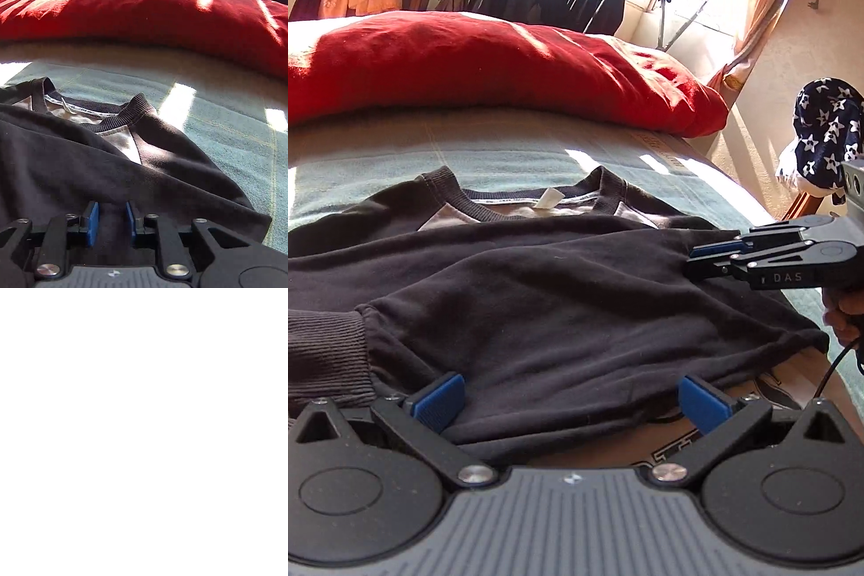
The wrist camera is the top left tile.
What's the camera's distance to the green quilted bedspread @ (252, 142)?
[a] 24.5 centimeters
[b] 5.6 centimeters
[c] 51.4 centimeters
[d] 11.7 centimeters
a
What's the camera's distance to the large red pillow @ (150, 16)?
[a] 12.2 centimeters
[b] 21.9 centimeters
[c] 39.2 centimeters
c
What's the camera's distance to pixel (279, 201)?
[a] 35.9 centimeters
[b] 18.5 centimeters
b
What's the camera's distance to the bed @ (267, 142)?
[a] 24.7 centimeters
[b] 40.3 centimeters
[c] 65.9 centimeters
a
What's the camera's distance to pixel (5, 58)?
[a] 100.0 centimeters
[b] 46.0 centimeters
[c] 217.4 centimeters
b
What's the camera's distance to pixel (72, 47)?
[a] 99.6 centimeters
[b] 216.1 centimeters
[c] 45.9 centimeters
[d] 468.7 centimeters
c
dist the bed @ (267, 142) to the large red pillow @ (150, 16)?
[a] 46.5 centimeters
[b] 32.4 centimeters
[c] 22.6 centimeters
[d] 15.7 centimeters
b
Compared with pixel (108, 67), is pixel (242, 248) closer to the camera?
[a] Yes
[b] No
a
